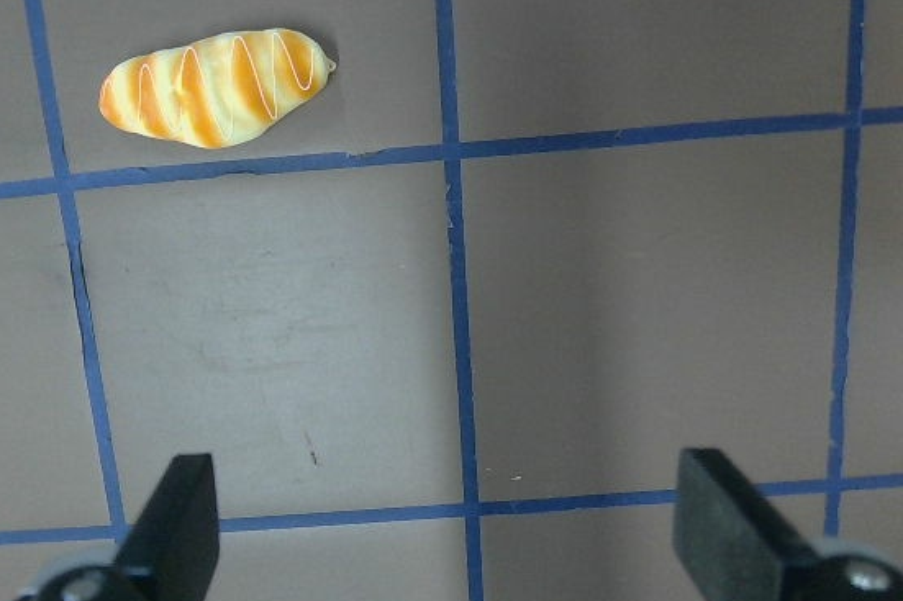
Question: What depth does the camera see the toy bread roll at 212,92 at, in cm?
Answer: 42.5 cm

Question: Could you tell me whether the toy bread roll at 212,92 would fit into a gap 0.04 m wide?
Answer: nope

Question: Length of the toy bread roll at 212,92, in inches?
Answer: 5.2 in

